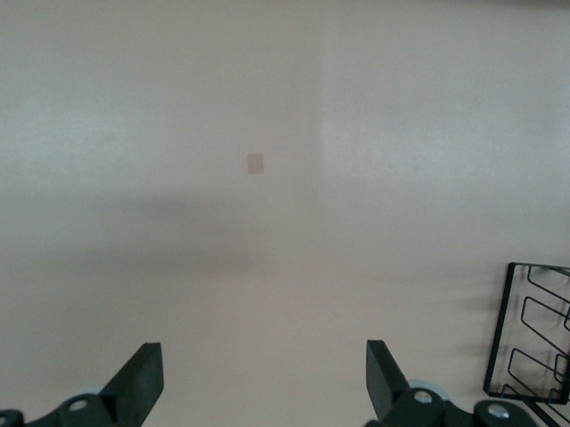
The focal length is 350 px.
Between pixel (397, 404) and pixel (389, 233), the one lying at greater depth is pixel (389, 233).
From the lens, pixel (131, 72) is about 50.3 cm away.
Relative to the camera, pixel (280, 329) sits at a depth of 56.0 cm.
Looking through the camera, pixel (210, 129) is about 51.4 cm away.
